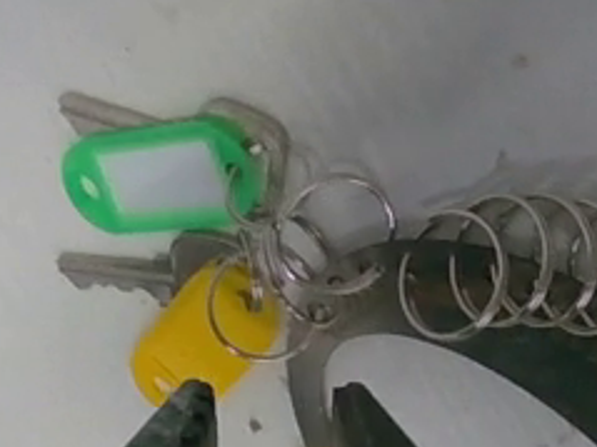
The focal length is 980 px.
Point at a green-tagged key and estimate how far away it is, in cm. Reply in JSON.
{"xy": [158, 173], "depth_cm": 19.8}
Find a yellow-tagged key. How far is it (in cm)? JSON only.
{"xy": [203, 338], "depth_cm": 20.9}
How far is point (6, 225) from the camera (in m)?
0.23
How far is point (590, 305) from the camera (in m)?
0.17
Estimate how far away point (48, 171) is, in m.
0.21
